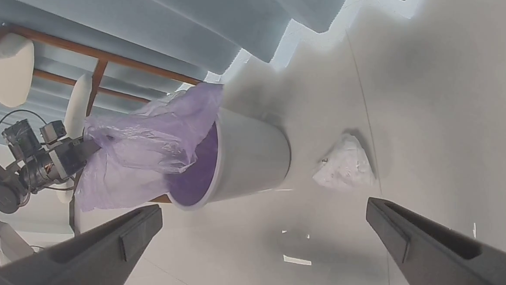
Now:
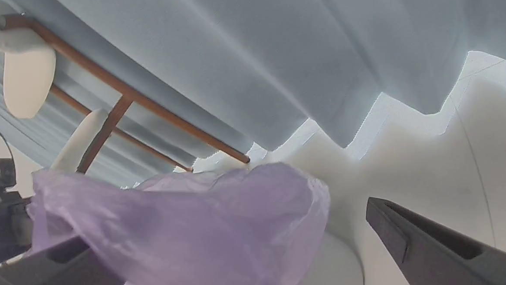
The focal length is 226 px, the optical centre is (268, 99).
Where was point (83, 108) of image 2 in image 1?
[66, 80]
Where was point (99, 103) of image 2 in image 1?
[79, 71]
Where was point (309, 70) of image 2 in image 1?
[228, 15]
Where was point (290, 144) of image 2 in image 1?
[234, 67]
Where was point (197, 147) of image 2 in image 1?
[165, 84]
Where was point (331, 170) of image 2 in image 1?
[263, 81]
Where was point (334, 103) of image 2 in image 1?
[253, 33]
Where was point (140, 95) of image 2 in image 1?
[112, 55]
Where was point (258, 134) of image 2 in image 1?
[209, 64]
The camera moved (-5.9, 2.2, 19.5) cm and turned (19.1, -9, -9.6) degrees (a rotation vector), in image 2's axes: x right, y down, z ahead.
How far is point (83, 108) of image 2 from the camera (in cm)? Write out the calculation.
Match in image 1: (66, 80)
Lens distortion: too large to triangulate
Depth by eye ≈ 60.9 cm
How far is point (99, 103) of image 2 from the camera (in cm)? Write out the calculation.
Match in image 1: (79, 71)
Lens distortion: too large to triangulate
Depth by eye ≈ 60.9 cm
